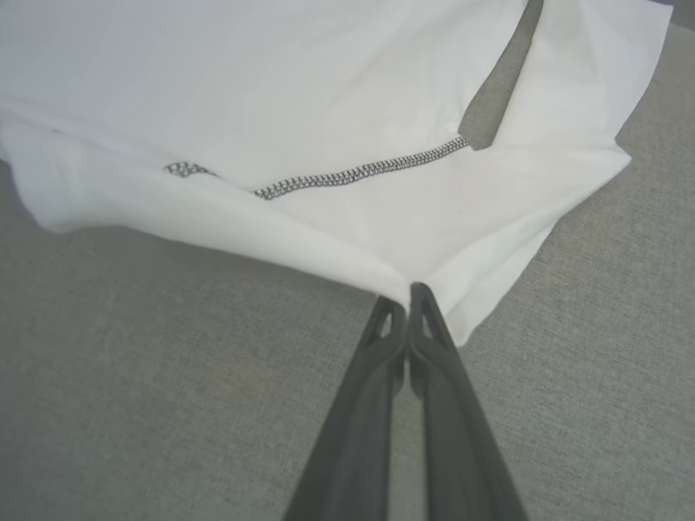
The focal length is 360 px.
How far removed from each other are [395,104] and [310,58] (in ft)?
0.212

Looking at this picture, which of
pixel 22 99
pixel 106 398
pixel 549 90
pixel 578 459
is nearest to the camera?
pixel 578 459

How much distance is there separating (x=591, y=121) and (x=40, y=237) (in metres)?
0.321

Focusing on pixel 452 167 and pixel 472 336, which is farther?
pixel 452 167

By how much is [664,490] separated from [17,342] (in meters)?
0.321

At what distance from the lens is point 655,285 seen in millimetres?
167

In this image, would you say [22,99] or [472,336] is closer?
[472,336]

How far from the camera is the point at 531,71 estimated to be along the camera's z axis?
210mm

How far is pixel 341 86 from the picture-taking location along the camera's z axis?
222mm

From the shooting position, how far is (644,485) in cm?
14.1

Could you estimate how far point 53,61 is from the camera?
0.244 m

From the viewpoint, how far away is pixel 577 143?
0.637ft

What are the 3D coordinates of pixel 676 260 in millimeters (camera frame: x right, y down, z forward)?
(179, 0, 171)

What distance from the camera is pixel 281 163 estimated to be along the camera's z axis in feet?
0.685

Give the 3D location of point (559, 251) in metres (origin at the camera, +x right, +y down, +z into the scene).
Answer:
(0.113, -0.005, 0.177)

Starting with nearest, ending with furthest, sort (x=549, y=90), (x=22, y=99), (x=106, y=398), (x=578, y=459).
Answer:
(x=578, y=459), (x=106, y=398), (x=549, y=90), (x=22, y=99)

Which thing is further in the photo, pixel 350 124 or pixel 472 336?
pixel 350 124

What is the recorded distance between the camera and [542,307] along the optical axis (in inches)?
6.62

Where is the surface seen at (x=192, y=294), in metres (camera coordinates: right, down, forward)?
(-0.077, 0.017, 0.191)

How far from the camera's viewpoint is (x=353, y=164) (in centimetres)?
20.5

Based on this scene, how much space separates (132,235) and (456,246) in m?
0.170

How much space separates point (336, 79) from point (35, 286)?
7.94 inches

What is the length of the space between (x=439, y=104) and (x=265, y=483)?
222 millimetres
